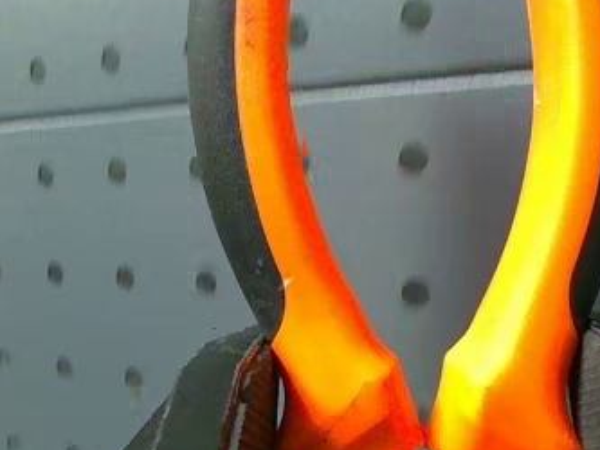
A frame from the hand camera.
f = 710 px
Please report the distance between the lens and the surface at (258,126). [metres] Reply in plain English.
The surface at (258,126) sits about 0.081 meters away.
What's the length of the vector from the surface at (418,243) to the surface at (449,184) in metres? Reply in plain English.
The distance is about 0.013 meters.
Can you tell me whether the surface at (566,328) or the surface at (480,125) is closer to the camera? Reply in plain English.
Pretty sure it's the surface at (566,328).
What distance is the surface at (418,243) from the camera at in metres? Reply in plain English.
The camera is 0.139 meters from the surface at (418,243).
